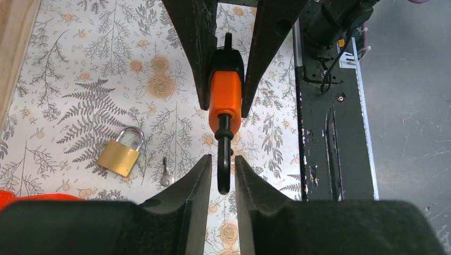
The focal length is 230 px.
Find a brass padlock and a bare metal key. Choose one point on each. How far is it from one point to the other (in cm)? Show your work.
Brass padlock: at (118, 158), depth: about 32.0 cm
Bare metal key: at (166, 179), depth: about 33.8 cm
Gap in the image plane: about 7.2 cm
Depth gap = 33.8 - 32.0 = 1.8 cm
Straight-line distance = sqrt(gap in the image plane^2 + depth gap^2) = sqrt(7.2^2 + 1.8^2) = 7.4 cm
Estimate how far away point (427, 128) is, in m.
0.427
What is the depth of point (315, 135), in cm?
39.1
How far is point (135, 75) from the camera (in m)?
0.374
